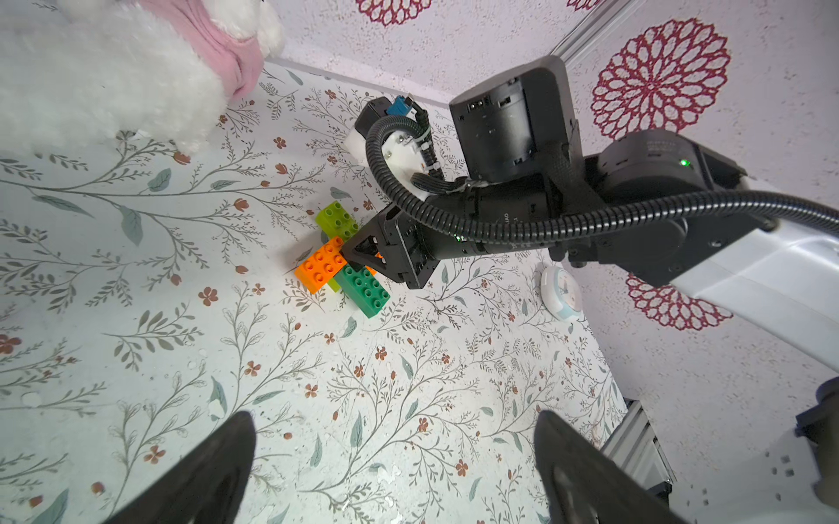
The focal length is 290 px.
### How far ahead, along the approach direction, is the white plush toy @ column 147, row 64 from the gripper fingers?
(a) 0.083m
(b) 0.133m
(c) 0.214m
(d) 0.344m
c

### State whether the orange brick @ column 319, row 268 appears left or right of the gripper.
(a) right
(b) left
b

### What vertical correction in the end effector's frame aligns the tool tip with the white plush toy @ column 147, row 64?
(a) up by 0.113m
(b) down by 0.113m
a

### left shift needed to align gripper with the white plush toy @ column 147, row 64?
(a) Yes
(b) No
a

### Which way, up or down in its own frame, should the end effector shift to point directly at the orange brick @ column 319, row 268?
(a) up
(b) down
b

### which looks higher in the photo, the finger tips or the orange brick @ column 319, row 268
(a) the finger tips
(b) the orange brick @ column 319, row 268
b

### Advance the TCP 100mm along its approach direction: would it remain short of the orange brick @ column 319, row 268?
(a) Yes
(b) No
a

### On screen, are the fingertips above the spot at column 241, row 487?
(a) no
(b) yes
b

